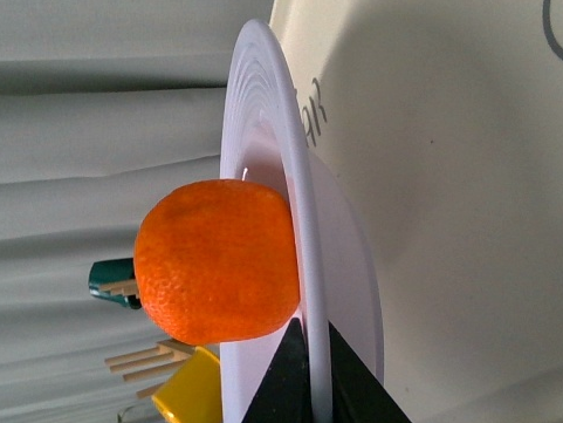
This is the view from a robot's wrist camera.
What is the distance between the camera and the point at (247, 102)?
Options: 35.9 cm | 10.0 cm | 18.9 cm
18.9 cm
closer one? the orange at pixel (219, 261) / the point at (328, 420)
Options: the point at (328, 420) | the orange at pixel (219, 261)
the point at (328, 420)
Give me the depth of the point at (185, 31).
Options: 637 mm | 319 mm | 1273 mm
319 mm
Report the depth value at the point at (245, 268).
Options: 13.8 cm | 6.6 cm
13.8 cm
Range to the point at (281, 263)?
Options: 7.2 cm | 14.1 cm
14.1 cm
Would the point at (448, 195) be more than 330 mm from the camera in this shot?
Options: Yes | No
No
